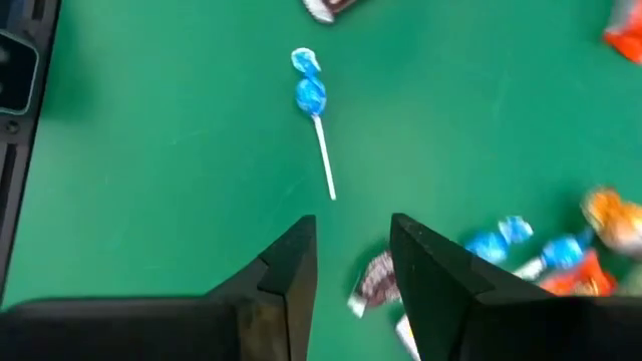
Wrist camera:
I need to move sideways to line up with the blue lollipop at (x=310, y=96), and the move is 0.016 m left.
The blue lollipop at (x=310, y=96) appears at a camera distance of 0.203 m.
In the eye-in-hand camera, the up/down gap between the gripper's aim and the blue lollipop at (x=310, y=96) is 0.033 m up.
